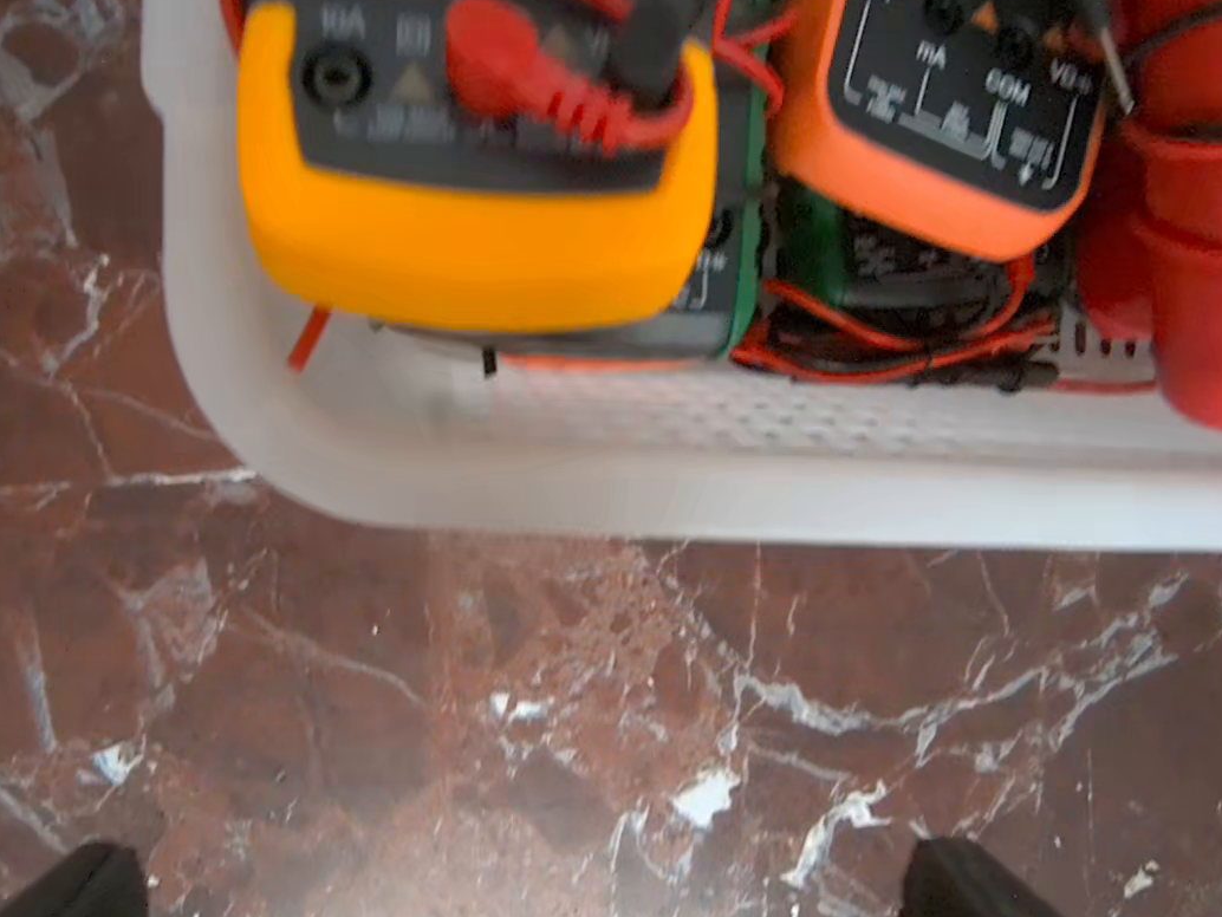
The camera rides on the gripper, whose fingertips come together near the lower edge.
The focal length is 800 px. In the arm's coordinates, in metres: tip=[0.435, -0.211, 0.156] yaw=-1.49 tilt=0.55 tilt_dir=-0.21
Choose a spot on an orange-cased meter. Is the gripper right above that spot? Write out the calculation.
Orange-cased meter: pixel (941, 118)
Going straight down, the gripper lands at: (437, 643)
Error right in the image ~ 0.104 m
Error up in the image ~ 0.119 m
Image right, in the arm's axes = (cos(yaw), sin(yaw)) = (cos(-1.49), sin(-1.49)) = (0.081, -0.997)
Image up, in the arm's axes = (-sin(yaw), cos(yaw)) = (0.997, 0.081)
Move = error right * image right + error up * image up = 0.104 * (0.081, -0.997) + 0.119 * (0.997, 0.081) = (0.127, -0.094) m
New position = tip + move = (0.435, -0.211) + (0.127, -0.094) = (0.562, -0.305) m
Length of the move = sqrt(0.127**2 + (-0.094)**2) = 0.158 m
Lined up (within 0.02 m)? 0.158 >= 0.02, so no
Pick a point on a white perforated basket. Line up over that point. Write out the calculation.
White perforated basket: pixel (712, 453)
Going straight down, the gripper lands at: (437, 643)
Error right in the image ~ 0.041 m
Error up in the image ~ 0.050 m
Image right, in the arm's axes = (cos(yaw), sin(yaw)) = (cos(-1.49), sin(-1.49)) = (0.081, -0.997)
Image up, in the arm's axes = (-sin(yaw), cos(yaw)) = (0.997, 0.081)
Move = error right * image right + error up * image up = 0.041 * (0.081, -0.997) + 0.050 * (0.997, 0.081) = (0.053, -0.037) m
New position = tip + move = (0.435, -0.211) + (0.053, -0.037) = (0.488, -0.248) m
Length of the move = sqrt(0.053**2 + (-0.037)**2) = 0.065 m
Lined up before the move (within 0.02 m)? 0.065 >= 0.02, so no
